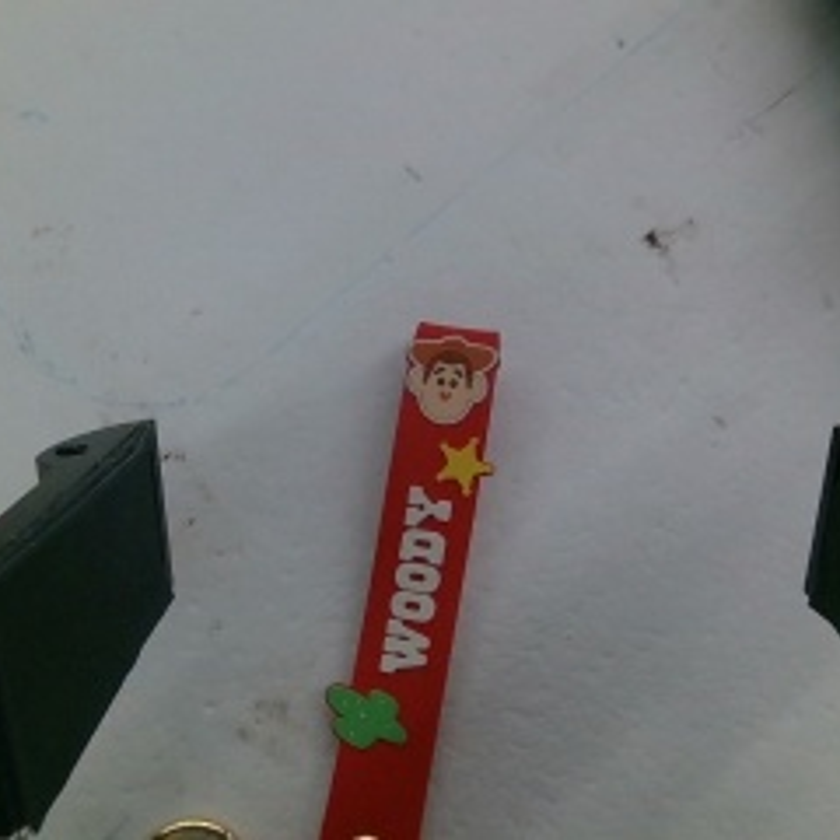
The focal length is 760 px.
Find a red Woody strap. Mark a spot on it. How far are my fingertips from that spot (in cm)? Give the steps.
Where the fingertips would meet: at (478, 470), depth ≈ 11.4 cm
Red Woody strap: at (390, 705), depth ≈ 13.2 cm
Ahead = object depth - fingertip depth = 13.2 - 11.4 = 1.8 cm
Right of the fingertips ≈ -1.4 cm
Down from the fingertips ≈ 4.2 cm
Total distance = √(ahead² + right² + down²) = √(1.8² + (-1.4)² + 4.2²) = 4.8 cm
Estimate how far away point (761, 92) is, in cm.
18.3
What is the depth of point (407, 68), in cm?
18.9
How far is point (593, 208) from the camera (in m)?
0.173
